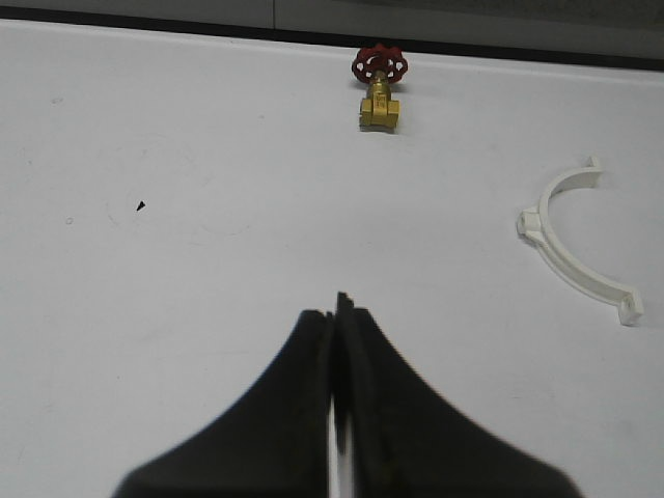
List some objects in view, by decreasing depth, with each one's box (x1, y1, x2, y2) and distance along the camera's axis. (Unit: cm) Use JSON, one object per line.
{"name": "brass valve", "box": [352, 44, 408, 129], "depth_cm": 48.3}
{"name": "white curved plastic part", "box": [517, 157, 643, 326], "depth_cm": 39.8}

